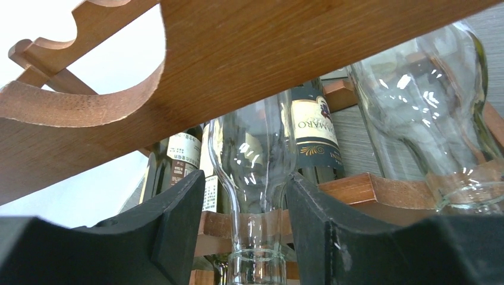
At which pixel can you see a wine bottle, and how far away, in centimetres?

<253, 136>, 13.4 centimeters

